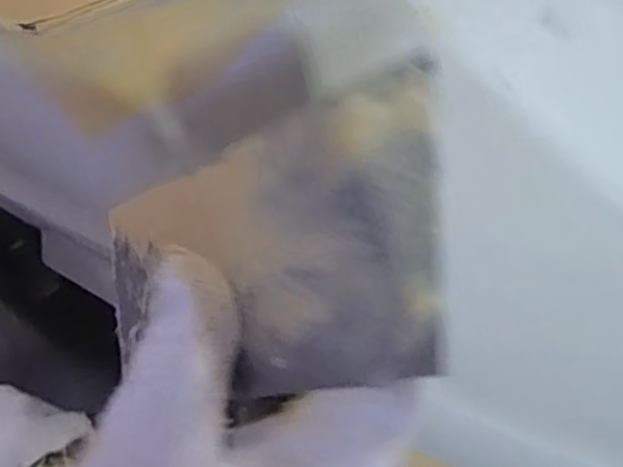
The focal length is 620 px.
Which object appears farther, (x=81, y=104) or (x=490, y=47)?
(x=81, y=104)

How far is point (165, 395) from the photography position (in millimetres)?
162

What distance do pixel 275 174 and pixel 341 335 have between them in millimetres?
51

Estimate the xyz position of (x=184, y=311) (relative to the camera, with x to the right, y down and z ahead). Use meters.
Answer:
(-0.036, 0.022, 0.173)

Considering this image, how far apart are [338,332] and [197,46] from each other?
0.361 ft

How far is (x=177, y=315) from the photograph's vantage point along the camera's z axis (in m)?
0.173

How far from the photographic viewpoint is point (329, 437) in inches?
5.91

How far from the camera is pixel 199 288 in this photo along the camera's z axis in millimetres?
175

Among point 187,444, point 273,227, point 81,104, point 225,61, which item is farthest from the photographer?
point 81,104

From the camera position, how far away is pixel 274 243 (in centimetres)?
17.7

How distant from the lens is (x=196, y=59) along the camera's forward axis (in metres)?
0.213

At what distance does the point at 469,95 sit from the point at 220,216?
8.3 centimetres

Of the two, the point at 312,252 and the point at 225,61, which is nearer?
the point at 312,252

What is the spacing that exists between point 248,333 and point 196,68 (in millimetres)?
97

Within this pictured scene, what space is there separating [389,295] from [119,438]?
0.253ft

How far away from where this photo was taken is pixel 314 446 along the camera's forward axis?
0.495ft

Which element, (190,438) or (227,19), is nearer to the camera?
(190,438)

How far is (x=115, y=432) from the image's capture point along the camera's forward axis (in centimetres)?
15.8

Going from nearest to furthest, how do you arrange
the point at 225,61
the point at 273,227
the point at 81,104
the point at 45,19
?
1. the point at 273,227
2. the point at 225,61
3. the point at 45,19
4. the point at 81,104

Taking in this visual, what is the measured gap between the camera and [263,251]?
179mm

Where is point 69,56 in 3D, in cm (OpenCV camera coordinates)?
(-9.8, -7.2, 25.1)

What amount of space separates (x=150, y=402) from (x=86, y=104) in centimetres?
16.5

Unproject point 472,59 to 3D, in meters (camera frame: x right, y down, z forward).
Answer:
(0.045, -0.049, 0.173)
